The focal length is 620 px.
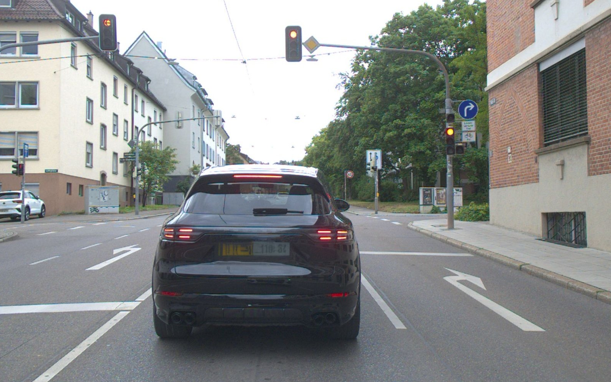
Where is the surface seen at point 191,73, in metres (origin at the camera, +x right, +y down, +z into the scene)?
(-13.01, -12.66, 69.98)

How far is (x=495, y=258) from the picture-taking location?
1298 cm

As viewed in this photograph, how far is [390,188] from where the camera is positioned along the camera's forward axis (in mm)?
61109

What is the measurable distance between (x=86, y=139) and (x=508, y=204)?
31.3 m

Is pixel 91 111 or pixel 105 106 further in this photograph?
pixel 105 106

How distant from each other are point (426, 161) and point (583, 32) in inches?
1092

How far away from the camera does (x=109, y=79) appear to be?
4716 centimetres

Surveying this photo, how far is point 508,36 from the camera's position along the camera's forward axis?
18270mm

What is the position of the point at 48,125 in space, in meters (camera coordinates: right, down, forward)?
(-15.33, -3.72, 36.84)

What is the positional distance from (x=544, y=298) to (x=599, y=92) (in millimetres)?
6287

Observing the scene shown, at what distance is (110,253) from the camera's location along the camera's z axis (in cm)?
1392

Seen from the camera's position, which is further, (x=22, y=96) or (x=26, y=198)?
(x=22, y=96)

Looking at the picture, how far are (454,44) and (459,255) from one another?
3089cm

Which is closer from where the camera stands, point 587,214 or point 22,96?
point 587,214

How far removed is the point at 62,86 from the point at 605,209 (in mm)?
32584

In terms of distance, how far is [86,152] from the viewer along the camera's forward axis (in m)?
41.4

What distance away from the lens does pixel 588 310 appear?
7.87m

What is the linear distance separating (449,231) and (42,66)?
28386mm

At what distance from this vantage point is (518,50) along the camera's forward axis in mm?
17545

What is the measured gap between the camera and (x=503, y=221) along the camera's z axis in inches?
744

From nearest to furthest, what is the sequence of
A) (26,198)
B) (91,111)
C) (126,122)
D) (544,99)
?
(544,99) < (26,198) < (91,111) < (126,122)

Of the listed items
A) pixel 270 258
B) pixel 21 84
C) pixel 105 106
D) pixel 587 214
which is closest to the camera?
pixel 270 258

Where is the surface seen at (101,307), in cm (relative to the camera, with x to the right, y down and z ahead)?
(-250, 136, 758)
